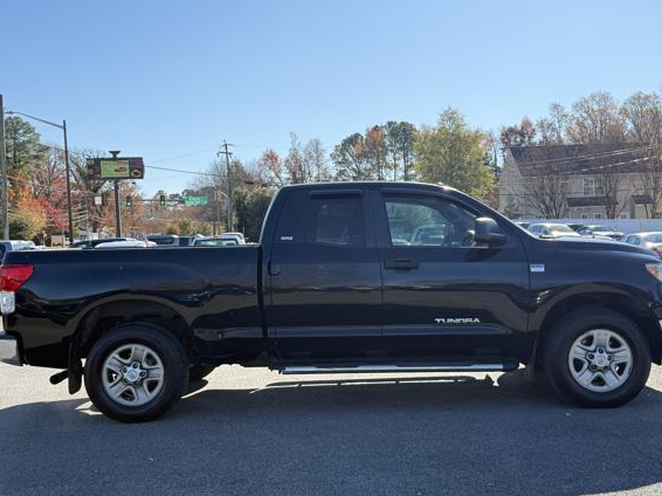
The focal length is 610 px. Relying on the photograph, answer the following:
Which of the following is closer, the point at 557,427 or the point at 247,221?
the point at 557,427

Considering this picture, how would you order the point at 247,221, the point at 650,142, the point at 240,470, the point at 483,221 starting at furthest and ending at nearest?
the point at 247,221 → the point at 650,142 → the point at 483,221 → the point at 240,470

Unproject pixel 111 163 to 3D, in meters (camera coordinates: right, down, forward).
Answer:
(-20.00, -7.73, 55.71)

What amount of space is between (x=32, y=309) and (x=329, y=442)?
2863mm

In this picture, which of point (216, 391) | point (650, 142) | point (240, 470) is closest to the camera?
point (240, 470)

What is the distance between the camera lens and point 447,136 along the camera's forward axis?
50479 millimetres

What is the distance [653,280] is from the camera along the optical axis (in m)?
5.36

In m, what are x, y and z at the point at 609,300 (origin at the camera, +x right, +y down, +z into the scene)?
(2.55, 0.47, 5.49)

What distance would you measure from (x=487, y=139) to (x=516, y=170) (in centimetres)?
1873

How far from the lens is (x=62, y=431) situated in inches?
205

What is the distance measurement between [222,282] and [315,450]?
166 cm

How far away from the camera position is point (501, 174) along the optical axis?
66548mm

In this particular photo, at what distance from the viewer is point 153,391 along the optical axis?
5.34 m

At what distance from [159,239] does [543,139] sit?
1565 inches

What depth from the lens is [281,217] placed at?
18.0 ft

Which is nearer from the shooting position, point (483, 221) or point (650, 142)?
point (483, 221)

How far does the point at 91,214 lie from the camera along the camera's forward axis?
256 feet

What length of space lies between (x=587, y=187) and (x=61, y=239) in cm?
4396

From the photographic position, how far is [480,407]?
18.0 feet

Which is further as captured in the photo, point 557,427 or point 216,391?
point 216,391

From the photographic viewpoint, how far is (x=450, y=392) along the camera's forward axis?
6.02 metres

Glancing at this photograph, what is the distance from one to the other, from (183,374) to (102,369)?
70cm

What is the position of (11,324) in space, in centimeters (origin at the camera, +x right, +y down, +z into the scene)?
(-281, 67, 537)
